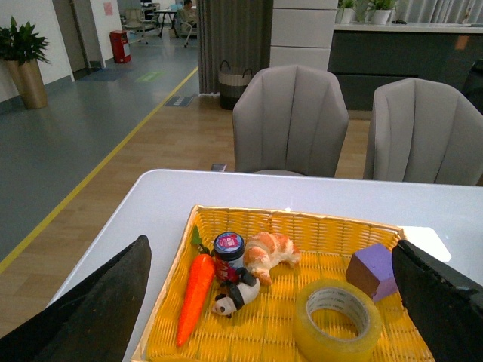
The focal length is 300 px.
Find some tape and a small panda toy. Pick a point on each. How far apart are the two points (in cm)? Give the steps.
Tape: pixel (337, 296), depth ≈ 43.9 cm
Small panda toy: pixel (242, 293), depth ≈ 44.2 cm
Offset in the image plane ≈ 13.9 cm
Depth offset = 44.2 - 43.9 = 0.3 cm
Total distance = √(offset in the image plane² + depth offset²) = √(13.9² + 0.3²) = 13.9 cm
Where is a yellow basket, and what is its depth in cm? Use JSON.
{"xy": [257, 335], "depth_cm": 42.4}
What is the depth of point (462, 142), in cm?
100.1
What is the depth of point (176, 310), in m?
0.43
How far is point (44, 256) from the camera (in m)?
1.51
